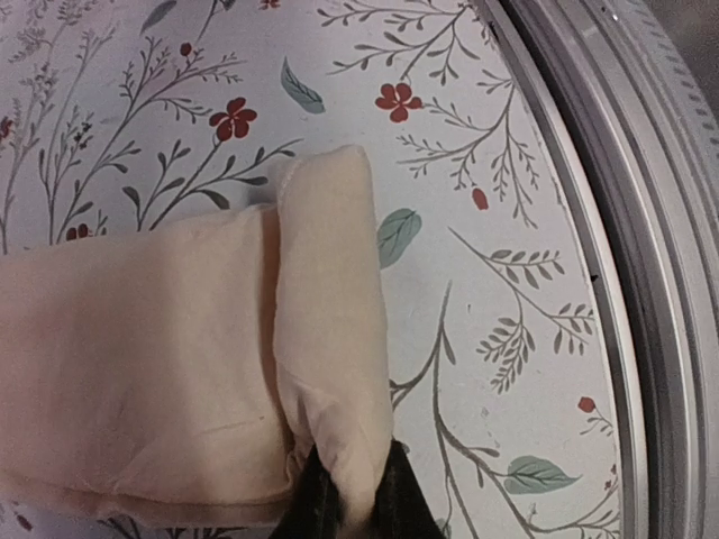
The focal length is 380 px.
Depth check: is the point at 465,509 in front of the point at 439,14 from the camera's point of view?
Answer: Yes.
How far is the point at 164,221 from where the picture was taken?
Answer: I'd estimate 11.9 centimeters.
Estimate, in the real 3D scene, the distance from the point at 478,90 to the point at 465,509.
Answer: My estimate is 16.0 centimeters.
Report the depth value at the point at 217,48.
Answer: The camera is 13.7 centimeters from the point at 217,48.
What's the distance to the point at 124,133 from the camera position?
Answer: Its depth is about 12.5 centimeters.
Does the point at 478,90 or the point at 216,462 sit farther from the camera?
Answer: Looks like the point at 478,90.
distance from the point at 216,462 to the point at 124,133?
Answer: About 12.2 centimeters apart.
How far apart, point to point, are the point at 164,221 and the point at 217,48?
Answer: They're about 7.9 centimeters apart.
